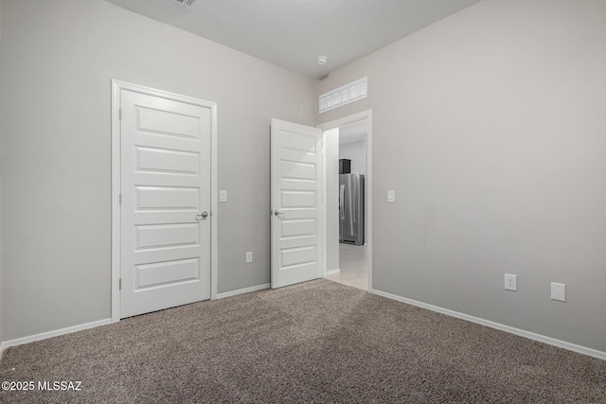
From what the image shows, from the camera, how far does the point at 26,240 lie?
214 cm

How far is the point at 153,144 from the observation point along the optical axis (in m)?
2.71

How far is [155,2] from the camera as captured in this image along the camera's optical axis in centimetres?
248

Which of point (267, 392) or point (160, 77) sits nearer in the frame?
point (267, 392)

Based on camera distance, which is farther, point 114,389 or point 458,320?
point 458,320

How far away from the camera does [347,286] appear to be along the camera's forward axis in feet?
11.7

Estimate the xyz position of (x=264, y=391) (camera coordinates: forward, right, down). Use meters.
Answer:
(1.59, -0.21, 1.03)

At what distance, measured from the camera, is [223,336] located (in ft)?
7.37

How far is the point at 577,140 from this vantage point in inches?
79.7

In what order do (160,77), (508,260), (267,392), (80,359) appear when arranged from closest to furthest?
(267,392), (80,359), (508,260), (160,77)

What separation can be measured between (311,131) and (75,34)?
2487 millimetres

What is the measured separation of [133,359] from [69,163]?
1.57m

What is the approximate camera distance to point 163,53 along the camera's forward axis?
9.11 feet

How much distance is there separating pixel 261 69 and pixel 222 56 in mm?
504

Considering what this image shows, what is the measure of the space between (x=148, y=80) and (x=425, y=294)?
334 centimetres

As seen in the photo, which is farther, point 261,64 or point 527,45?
point 261,64

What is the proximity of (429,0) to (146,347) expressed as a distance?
11.5 feet

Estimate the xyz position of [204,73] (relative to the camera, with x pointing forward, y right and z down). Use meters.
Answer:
(3.04, -1.03, -1.34)

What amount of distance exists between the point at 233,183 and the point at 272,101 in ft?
3.78

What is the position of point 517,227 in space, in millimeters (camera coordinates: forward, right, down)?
(2303, 1692, 202)

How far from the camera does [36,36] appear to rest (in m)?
2.18

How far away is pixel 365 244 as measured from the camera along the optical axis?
7133 mm

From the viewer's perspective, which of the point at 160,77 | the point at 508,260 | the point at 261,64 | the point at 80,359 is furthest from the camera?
the point at 261,64
